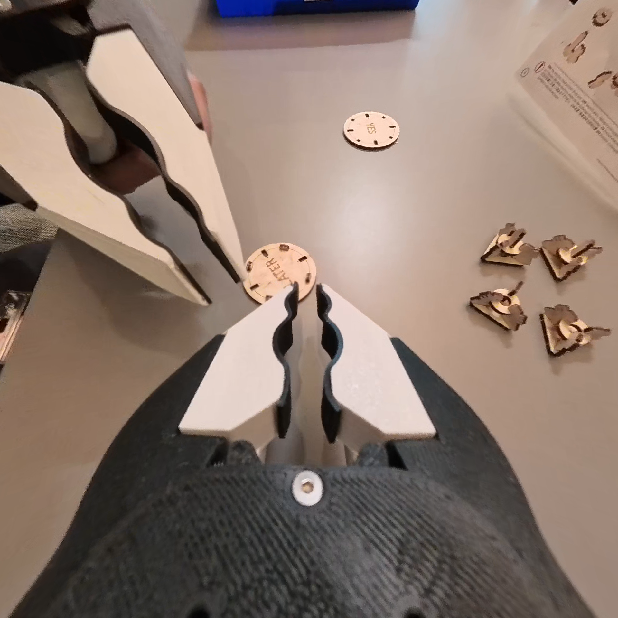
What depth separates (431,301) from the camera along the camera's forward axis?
17.9 cm

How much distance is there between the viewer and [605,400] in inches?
5.93

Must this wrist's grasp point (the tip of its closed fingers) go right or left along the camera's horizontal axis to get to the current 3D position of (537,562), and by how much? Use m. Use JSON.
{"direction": "right", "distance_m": 0.039}

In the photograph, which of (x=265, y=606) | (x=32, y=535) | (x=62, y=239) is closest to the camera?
(x=265, y=606)

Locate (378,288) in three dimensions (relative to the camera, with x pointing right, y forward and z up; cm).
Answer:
(4.9, 18.3, 1.4)

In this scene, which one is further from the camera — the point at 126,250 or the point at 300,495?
the point at 126,250

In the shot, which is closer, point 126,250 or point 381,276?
point 126,250

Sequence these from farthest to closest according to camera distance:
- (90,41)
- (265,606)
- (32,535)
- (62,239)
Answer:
1. (62,239)
2. (32,535)
3. (90,41)
4. (265,606)

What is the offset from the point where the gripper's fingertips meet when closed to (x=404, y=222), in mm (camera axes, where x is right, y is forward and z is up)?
(76, 54, 54)

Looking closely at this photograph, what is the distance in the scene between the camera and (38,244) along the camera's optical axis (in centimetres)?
22.9

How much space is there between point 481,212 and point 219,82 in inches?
11.96

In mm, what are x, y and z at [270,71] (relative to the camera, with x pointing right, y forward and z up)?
(-43, 294, 269)

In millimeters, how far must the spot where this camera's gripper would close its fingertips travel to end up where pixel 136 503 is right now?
119

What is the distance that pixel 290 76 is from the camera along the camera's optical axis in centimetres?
29.0

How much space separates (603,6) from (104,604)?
0.411 metres

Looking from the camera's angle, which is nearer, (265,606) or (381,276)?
(265,606)

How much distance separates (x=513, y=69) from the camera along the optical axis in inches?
11.41

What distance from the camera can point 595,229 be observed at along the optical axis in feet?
0.656

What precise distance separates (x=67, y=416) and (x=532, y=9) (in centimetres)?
66.5

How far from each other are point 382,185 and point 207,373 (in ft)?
0.697

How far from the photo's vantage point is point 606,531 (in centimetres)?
12.7

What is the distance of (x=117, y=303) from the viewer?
0.594 ft

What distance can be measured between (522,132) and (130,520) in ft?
1.221

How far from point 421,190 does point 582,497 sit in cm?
22.0

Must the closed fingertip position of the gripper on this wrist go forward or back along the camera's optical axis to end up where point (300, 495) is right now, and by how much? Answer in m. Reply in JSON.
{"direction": "back", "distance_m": 0.103}

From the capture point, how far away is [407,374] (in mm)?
79

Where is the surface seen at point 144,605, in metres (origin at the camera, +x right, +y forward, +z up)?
(-0.024, 0.037, -0.043)
